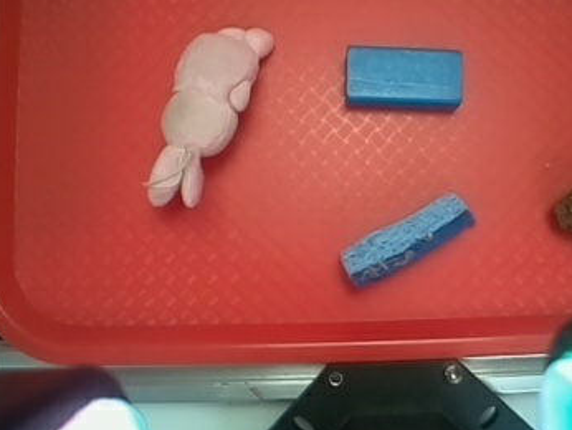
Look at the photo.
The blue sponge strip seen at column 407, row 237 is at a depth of 27.8cm.
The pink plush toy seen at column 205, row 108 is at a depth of 28.6cm.
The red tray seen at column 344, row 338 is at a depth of 27.8cm.
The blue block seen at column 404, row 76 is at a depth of 29.0cm.
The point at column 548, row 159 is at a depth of 28.6cm.
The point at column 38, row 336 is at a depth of 29.5cm.
